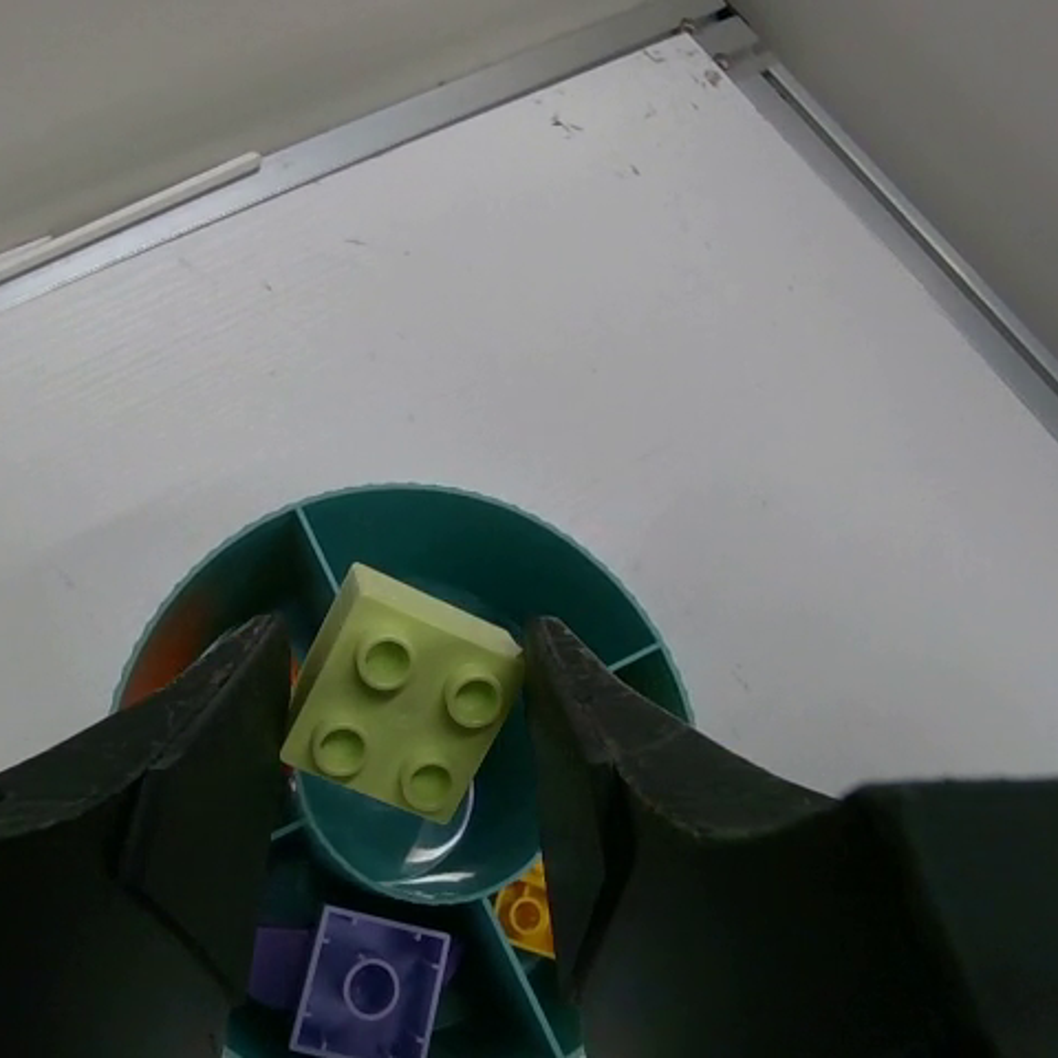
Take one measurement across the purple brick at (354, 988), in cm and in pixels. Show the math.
Physical span ≈ 3.1 cm
Endpoints: (307, 978), (434, 1007)
Apparent span = √((434 - 307)² + (1007 - 978)²) = 130 px
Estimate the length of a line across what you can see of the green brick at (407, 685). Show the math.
Physical span ≈ 3.1 cm
Endpoints: (360, 789), (444, 605)
Apparent span = √((444 - 360)² + (789 - 605)²) = 202 px
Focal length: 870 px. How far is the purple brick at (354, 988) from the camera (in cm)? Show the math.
Distance from the camera = focal length × physical span / apparent span = 870 × 3.1 / 130 = 20.7 cm
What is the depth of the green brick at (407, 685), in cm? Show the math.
Distance from the camera = focal length × physical span / apparent span = 870 × 3.1 / 202 = 13.4 cm
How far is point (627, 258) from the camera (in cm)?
40.1
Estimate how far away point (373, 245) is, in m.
0.38
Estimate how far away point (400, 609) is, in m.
0.13
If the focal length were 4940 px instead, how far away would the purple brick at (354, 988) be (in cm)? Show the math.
Distance from the camera = focal length × physical span / apparent span = 4940 × 3.1 / 130 = 117.8 cm
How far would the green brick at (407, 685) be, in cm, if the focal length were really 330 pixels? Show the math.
Distance from the camera = focal length × physical span / apparent span = 330 × 3.1 / 202 = 5.1 cm
